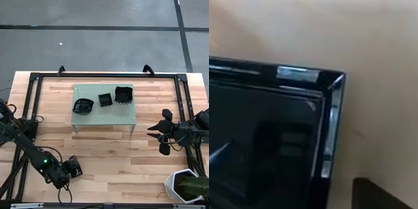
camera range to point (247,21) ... 4.9 inches.
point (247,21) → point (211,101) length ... 1.2 inches.
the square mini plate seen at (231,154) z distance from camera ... 4.3 inches.
